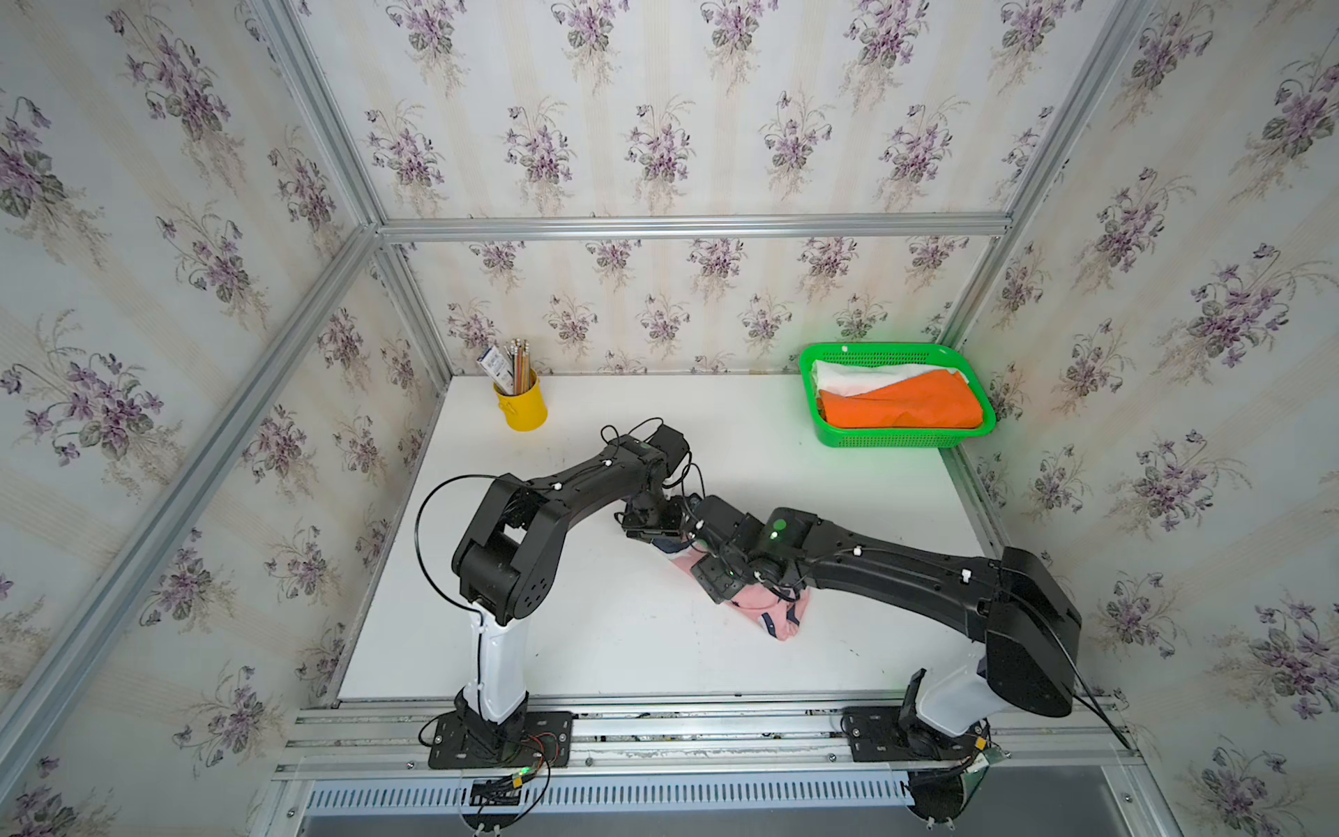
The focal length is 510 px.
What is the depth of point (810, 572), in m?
0.531
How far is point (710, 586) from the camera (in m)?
0.740
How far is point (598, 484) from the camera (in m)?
0.604
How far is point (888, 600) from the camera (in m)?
0.497
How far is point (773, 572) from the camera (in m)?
0.561
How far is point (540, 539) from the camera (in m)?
0.511
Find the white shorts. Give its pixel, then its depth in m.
(846, 381), 1.124 m
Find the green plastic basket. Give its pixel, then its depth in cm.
(837, 436), 103.8 cm
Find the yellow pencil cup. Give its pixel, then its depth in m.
(526, 411), 1.062 m
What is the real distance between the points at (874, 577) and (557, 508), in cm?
32.3
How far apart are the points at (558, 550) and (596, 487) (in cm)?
9.6
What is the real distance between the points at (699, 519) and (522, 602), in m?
0.223
